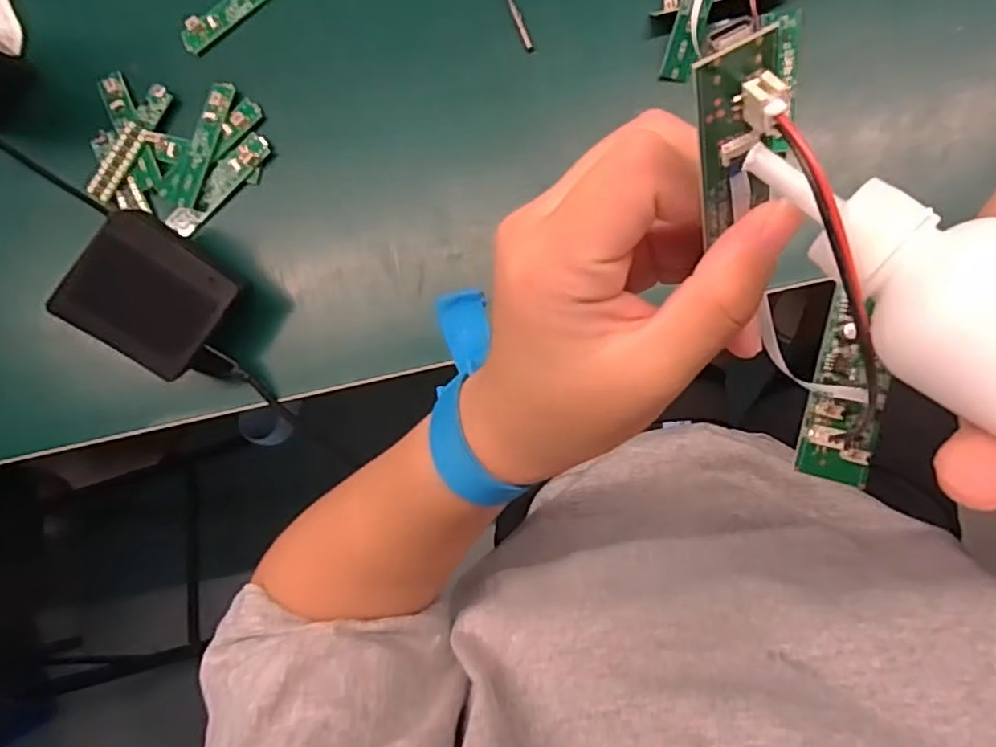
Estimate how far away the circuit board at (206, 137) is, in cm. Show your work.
Edges: (228, 83), (174, 206)
Actual size ≈ 8.6 cm
Apparent size = √((228 − 174)² + (206 − 83)²) = 134 px
Focal length ≈ 630 px
Depth = focal length × actual size ÷ apparent size = 630 × 8.6 ÷ 134 = 40.4 cm
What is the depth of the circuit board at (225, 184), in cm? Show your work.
Edges: (172, 229), (269, 142)
Actual size ≈ 8.4 cm
Apparent size = √((269 − 172)² + (229 − 142)²) = 130 px
Depth = focal length × actual size ÷ apparent size = 630 × 8.4 ÷ 130 = 40.7 cm
